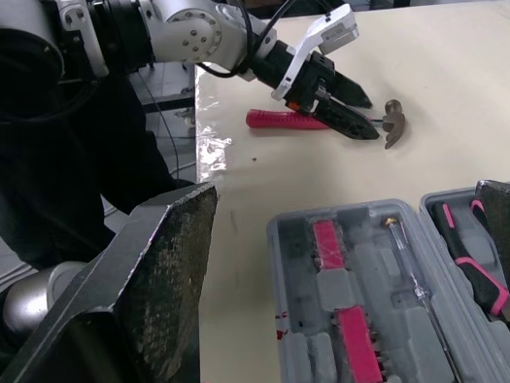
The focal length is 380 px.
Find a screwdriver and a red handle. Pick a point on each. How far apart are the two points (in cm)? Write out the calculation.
Screwdriver: at (391, 224), depth ≈ 30.6 cm
Red handle: at (257, 118), depth ≈ 43.2 cm
Offset in the image plane ≈ 16.2 cm
Depth offset = 43.2 - 30.6 = 12.6 cm
Distance = √(offset in the image plane² + depth offset²) = √(16.2² + 12.6²) = 20.5 cm
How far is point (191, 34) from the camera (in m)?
0.34
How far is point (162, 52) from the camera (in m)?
0.34
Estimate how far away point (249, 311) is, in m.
0.27
